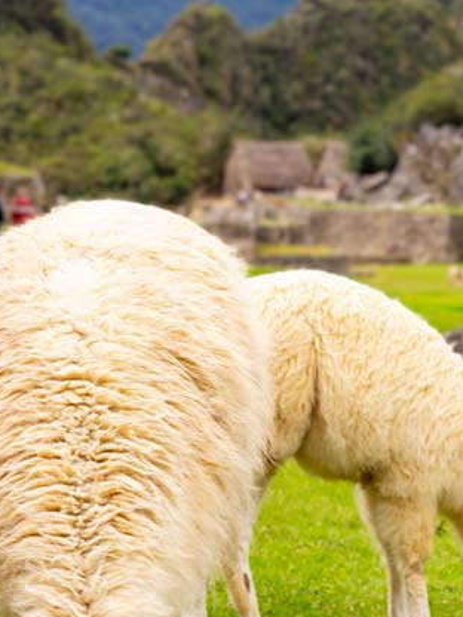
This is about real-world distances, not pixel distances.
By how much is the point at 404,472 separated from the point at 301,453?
0.55 meters

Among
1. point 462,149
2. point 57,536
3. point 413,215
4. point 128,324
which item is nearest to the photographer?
point 57,536

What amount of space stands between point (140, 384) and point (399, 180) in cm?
6580

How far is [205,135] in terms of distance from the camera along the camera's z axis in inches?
3050

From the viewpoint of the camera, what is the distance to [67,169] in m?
65.7

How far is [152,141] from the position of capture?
69942 millimetres

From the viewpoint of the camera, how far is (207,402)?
4.46 m

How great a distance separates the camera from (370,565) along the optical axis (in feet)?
26.0

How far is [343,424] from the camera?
237 inches

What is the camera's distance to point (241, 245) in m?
44.5

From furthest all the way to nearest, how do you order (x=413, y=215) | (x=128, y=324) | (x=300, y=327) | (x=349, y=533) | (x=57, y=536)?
(x=413, y=215) → (x=349, y=533) → (x=300, y=327) → (x=128, y=324) → (x=57, y=536)

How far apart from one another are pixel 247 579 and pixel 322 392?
1048 mm

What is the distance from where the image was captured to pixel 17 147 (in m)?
69.2

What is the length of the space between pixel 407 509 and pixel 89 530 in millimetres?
2849

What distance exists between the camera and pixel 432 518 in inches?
245

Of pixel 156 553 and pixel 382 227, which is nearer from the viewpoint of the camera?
pixel 156 553

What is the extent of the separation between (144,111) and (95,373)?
75.2 meters

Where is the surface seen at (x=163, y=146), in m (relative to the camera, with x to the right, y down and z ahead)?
(-3.91, -9.48, 70.20)

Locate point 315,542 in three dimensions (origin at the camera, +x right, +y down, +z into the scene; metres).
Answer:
(0.60, 1.68, 8.43)

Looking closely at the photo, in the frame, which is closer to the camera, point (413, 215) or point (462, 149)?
point (413, 215)

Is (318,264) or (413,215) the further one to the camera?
(413,215)

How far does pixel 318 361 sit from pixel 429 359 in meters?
0.67

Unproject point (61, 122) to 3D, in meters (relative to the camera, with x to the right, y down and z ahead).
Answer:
(-10.13, -11.14, 72.44)
